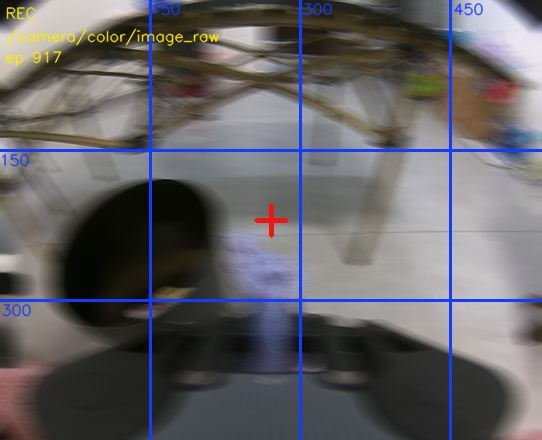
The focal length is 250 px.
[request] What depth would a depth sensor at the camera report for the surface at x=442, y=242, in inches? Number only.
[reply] 24.1
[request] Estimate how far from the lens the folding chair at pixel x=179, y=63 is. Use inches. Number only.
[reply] 9.2
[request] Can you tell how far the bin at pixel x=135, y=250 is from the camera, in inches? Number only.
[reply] 14.7
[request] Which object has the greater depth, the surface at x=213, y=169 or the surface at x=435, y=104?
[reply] surface at x=435, y=104
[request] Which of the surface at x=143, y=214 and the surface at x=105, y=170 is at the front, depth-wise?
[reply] surface at x=143, y=214
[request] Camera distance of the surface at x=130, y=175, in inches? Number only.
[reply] 32.0
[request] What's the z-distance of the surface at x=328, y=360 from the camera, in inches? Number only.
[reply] 2.5
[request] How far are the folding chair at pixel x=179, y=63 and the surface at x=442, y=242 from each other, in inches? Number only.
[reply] 29.5
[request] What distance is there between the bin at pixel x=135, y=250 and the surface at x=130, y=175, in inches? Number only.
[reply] 23.6
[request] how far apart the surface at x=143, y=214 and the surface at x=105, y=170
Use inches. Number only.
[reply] 30.0
